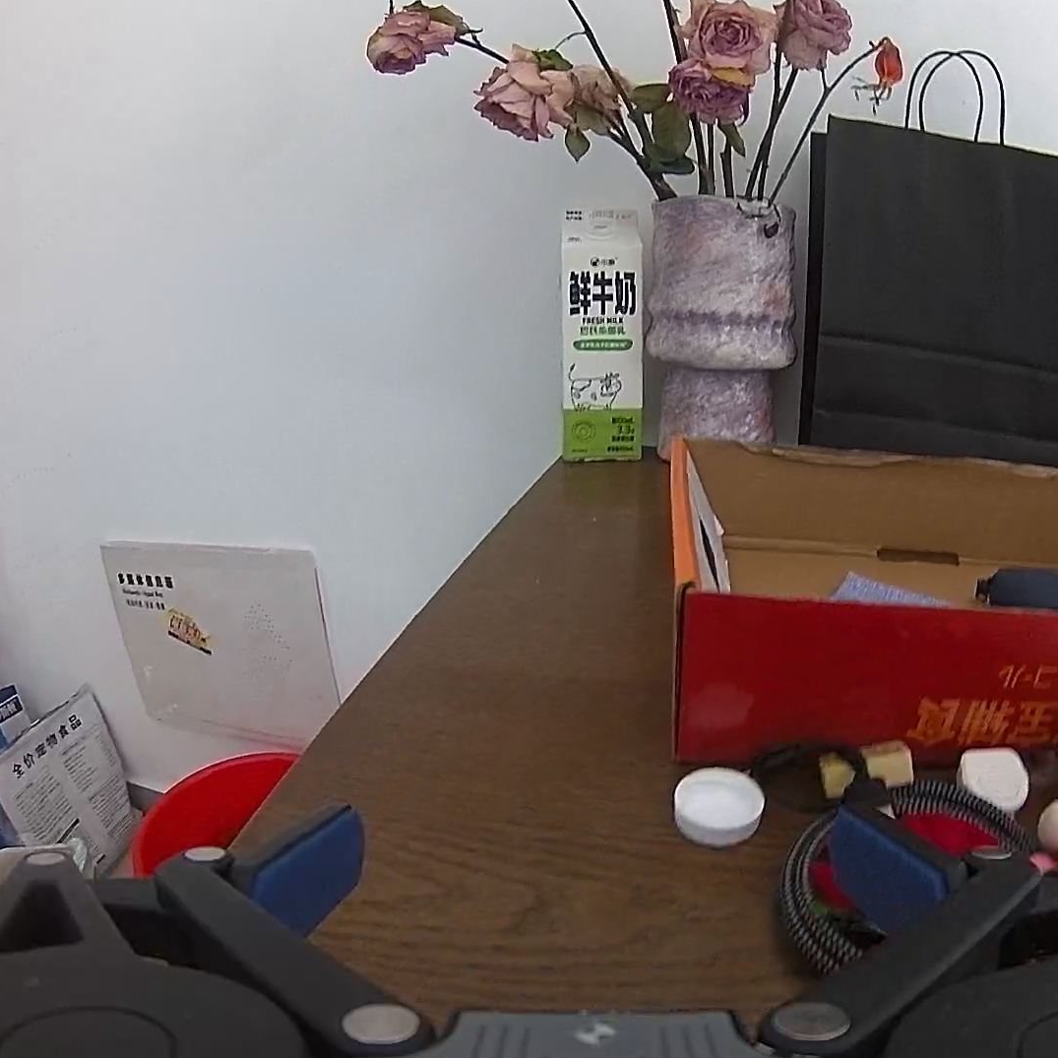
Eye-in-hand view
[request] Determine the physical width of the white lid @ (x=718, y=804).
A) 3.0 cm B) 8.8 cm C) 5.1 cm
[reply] A) 3.0 cm
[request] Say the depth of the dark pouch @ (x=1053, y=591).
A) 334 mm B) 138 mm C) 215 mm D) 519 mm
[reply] A) 334 mm
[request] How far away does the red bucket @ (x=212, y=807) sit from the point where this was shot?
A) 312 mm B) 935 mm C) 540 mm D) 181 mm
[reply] B) 935 mm
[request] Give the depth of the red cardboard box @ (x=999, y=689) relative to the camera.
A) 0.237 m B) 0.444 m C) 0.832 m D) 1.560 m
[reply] A) 0.237 m
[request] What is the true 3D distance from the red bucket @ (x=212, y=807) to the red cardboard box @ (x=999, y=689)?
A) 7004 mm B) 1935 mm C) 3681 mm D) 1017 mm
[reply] D) 1017 mm
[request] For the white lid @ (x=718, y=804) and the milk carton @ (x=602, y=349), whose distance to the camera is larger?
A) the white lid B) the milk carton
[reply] B) the milk carton
